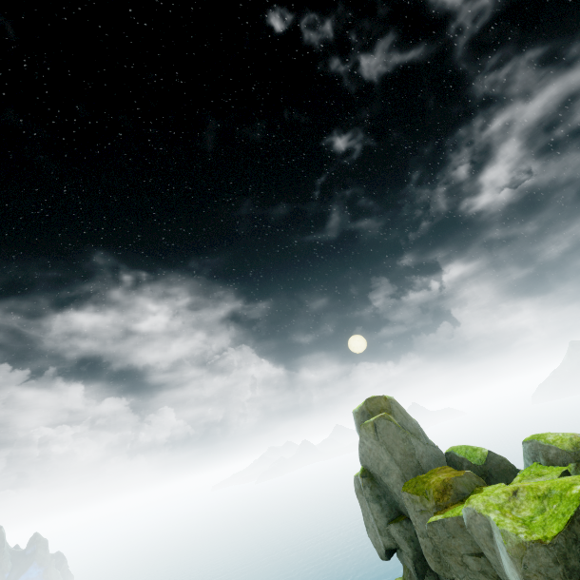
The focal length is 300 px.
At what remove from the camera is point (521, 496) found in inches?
306

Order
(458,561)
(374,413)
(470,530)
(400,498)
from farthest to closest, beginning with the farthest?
(374,413)
(400,498)
(458,561)
(470,530)

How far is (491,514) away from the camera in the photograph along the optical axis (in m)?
7.43

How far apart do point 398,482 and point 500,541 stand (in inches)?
241

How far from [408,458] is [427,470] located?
83 cm

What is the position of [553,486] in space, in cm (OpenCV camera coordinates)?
(652, 490, 748)

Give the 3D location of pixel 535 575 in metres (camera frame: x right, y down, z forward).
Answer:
(5.04, 5.88, 6.16)

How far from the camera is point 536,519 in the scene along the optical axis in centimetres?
697

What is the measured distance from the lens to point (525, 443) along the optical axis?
10385 millimetres

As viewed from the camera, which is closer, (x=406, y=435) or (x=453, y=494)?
(x=453, y=494)

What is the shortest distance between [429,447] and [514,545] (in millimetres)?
7447

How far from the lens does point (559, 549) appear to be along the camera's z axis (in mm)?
6186

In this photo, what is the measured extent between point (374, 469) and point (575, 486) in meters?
7.89

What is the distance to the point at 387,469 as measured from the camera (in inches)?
511

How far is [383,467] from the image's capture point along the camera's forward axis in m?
13.1

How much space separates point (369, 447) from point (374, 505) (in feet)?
7.37

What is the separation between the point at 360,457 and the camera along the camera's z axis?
1413 cm

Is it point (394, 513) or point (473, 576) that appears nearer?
point (473, 576)

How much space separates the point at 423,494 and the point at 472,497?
2.98m

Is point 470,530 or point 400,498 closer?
point 470,530

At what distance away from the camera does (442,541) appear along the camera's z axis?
350 inches

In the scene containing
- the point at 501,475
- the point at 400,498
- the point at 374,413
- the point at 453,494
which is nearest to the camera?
the point at 453,494

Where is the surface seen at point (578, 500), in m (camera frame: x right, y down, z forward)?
(6.41, 4.73, 6.73)
